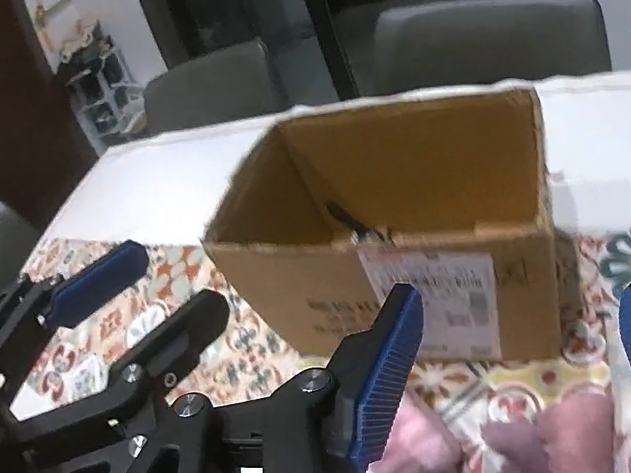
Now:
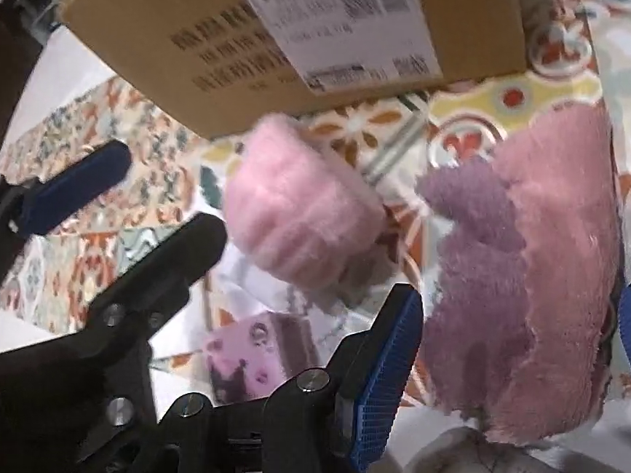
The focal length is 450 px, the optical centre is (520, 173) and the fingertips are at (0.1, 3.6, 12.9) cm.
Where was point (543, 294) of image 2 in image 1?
out of view
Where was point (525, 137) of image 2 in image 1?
[556, 411]
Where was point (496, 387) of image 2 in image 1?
out of view
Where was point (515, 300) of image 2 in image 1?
out of view
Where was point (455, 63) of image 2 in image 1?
[512, 351]
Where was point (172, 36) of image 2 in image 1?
[308, 300]
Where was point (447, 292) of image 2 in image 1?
out of view
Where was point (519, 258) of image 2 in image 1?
out of view
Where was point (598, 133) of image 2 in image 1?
[605, 412]
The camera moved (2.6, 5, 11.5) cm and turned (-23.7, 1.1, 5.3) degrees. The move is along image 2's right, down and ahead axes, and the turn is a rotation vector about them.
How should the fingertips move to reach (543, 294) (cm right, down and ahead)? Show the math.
Match in image 1: out of view, so can't triangulate
Depth by eye ≈ 14.3 cm
Right of the camera = (x - centre x) * depth / focal length = (543 - 520) * 14.3 / 450 = 0.7 cm
Down from the camera = (y - centre y) * depth / focal length = (294 - 173) * 14.3 / 450 = 3.8 cm
From the fingertips = (right, down, depth) - fingertips = (0.7, 3.8, 14.3) - (0.1, 3.6, 12.9) = (0.6, 0.2, 1.4) cm
Between the fingers? maybe
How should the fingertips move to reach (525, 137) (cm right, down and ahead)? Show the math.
Match in image 1: (556, 411)
Lens distortion: too large to triangulate
Depth by eye ≈ 19.1 cm
Right of the camera = (x - centre x) * depth / focal length = (525 - 520) * 19.1 / 450 = 0.2 cm
Down from the camera = (y - centre y) * depth / focal length = (137 - 173) * 19.1 / 450 = -1.5 cm
From the fingertips = (right, down, depth) - fingertips = (0.2, -1.5, 19.1) - (0.1, 3.6, 12.9) = (0.1, -5.1, 6.2) cm
Between the fingers? no
